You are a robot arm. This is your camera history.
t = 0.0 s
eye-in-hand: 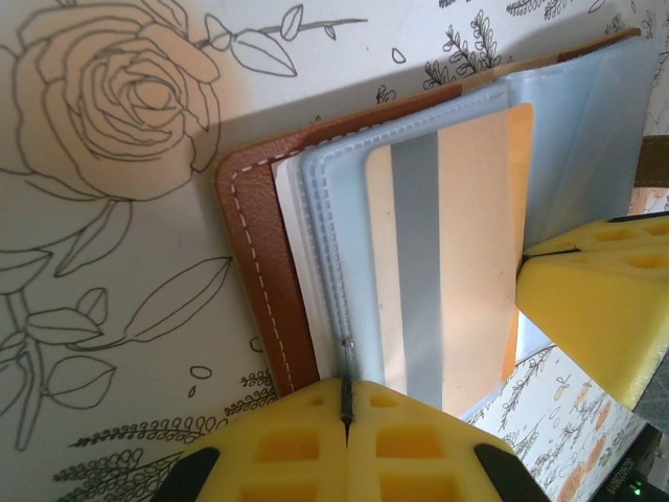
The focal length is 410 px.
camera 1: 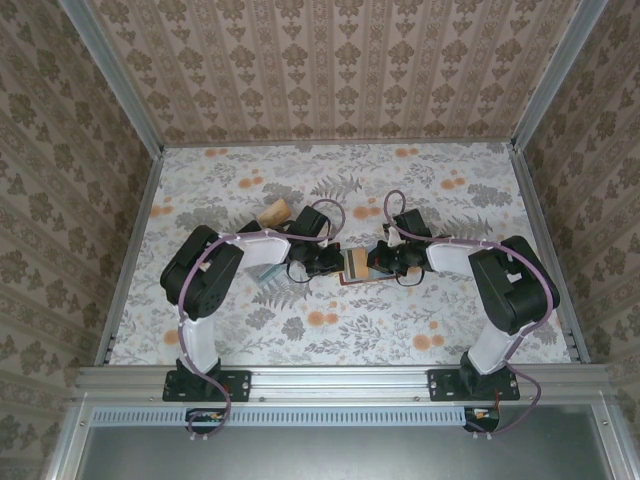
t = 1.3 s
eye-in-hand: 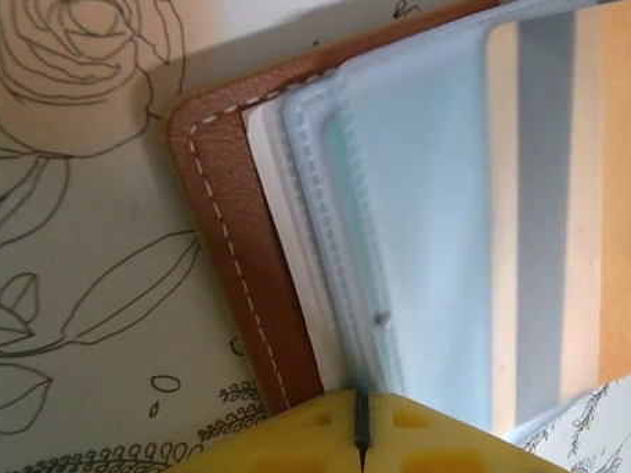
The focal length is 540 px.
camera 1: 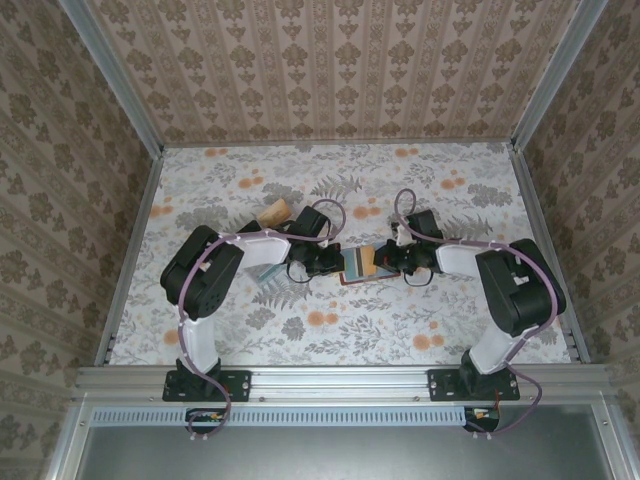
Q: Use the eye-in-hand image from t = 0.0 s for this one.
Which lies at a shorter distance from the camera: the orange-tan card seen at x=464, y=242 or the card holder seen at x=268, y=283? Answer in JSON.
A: {"result": "card holder"}
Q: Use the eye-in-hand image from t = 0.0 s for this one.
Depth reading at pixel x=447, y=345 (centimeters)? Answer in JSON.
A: {"result_cm": 10.6}
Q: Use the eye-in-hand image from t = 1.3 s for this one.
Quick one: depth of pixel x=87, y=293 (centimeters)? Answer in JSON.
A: {"result_cm": 6.7}
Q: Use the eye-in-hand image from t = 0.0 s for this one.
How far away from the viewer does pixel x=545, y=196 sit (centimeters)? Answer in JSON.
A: {"result_cm": 11.8}
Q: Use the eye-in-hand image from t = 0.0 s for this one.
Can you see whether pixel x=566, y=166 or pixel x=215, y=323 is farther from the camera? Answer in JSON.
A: {"result": "pixel x=566, y=166"}
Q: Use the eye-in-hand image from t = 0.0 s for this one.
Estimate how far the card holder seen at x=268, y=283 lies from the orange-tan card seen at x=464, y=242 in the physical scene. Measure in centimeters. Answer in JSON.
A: {"result_cm": 4.9}
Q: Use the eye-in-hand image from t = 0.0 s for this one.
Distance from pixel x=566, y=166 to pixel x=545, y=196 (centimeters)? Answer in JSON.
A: {"result_cm": 1.1}
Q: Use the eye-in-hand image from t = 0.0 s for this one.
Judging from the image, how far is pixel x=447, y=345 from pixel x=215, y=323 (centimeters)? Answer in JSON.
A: {"result_cm": 6.1}
